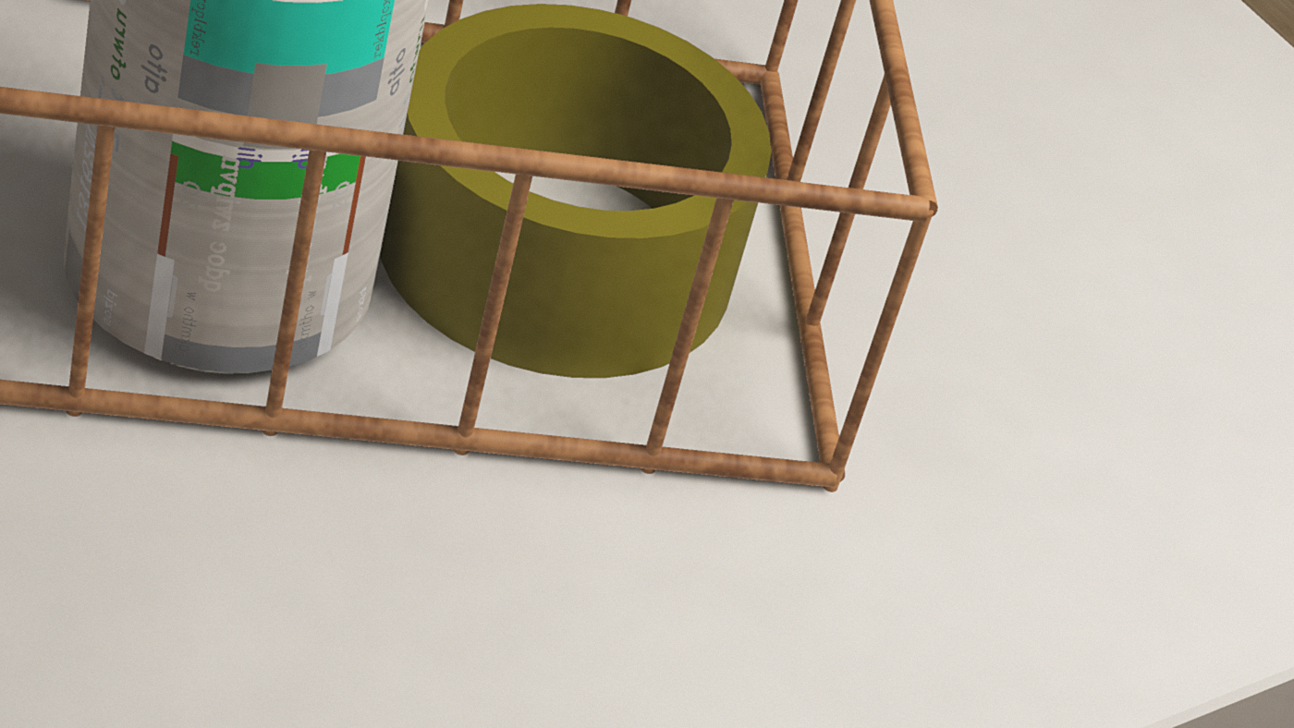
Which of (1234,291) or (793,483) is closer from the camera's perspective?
(793,483)

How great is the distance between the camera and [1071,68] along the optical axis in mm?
944

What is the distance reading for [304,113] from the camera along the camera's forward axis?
0.71m

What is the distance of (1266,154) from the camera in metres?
0.93

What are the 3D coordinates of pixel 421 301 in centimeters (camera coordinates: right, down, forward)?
(-5.8, -1.6, 79.4)

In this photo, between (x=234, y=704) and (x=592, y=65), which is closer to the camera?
(x=234, y=704)

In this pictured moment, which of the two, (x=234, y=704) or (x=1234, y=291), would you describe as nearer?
(x=234, y=704)

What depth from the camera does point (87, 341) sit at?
2.389 ft

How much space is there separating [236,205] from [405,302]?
0.09 metres

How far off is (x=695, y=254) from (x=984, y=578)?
0.11 m

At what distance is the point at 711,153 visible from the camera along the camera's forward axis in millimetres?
819

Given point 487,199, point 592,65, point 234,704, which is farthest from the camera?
point 592,65

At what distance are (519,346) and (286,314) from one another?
7.9cm

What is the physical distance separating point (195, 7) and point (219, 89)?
2.2cm

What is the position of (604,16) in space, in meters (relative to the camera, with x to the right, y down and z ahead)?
(-0.011, -0.094, 0.830)

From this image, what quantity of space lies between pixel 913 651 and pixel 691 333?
0.09 meters

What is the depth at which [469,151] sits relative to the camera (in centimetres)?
69.7

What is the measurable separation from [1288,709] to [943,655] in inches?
3.88

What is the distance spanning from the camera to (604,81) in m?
0.83

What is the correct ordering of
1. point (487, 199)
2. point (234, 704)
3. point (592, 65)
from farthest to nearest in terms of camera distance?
1. point (592, 65)
2. point (487, 199)
3. point (234, 704)

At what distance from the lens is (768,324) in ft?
2.70

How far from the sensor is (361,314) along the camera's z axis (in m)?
0.78

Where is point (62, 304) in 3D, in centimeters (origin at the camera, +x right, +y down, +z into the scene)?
(-14.8, -1.5, 77.2)
